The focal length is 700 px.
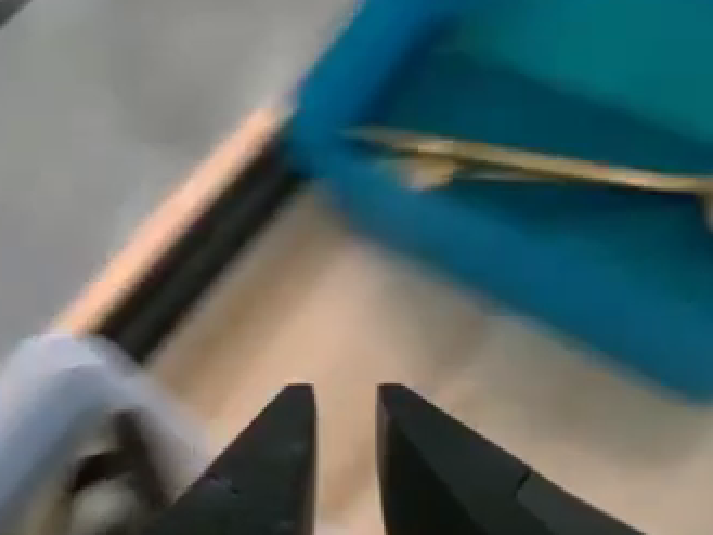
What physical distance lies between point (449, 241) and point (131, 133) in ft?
4.291

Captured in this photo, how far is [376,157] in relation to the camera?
0.291 metres

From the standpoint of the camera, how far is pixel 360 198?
254mm

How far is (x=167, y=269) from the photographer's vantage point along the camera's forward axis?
276 millimetres

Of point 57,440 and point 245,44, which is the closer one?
point 57,440

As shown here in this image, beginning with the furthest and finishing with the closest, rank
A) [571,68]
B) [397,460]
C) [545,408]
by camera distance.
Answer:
[571,68]
[545,408]
[397,460]

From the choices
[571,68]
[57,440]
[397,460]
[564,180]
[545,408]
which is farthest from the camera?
[571,68]

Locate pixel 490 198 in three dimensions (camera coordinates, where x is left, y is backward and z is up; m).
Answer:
(-0.053, -0.291, 0.028)

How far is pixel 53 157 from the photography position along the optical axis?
55.44 inches

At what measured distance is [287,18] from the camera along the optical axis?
5.040 feet

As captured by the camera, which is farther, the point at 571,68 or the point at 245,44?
the point at 245,44

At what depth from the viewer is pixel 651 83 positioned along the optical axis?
302mm

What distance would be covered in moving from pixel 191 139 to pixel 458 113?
3.852ft

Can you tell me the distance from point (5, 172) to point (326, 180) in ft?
4.448

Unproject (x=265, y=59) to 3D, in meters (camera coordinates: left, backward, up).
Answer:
(0.195, -1.490, 0.439)

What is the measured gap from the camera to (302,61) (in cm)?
148.0

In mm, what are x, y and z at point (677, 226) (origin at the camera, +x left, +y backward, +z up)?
(-121, -282, 15)

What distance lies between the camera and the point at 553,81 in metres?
0.321

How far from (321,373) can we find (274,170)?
0.291ft

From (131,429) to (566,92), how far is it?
230mm

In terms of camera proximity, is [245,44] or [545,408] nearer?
[545,408]

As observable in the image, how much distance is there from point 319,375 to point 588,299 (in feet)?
0.325

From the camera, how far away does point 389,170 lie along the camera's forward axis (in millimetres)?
285
